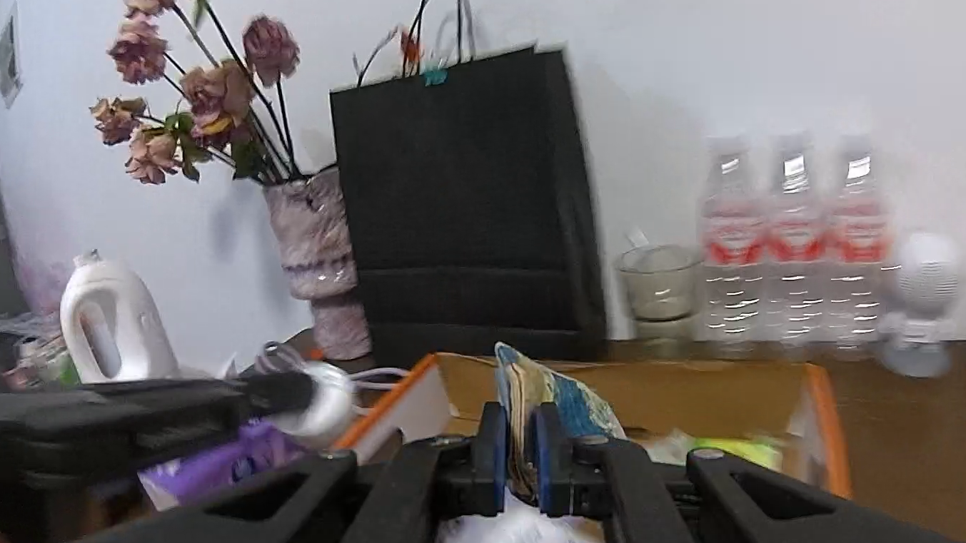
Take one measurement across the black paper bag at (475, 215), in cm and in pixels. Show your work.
Actual size ≈ 26.4 cm
Opposite edges: (350, 235), (593, 198)
Apparent size = √((593 - 350)² + (235 - 198)²) = 246 px
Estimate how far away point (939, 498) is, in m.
0.278
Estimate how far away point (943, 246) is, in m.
0.384
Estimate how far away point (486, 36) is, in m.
0.535
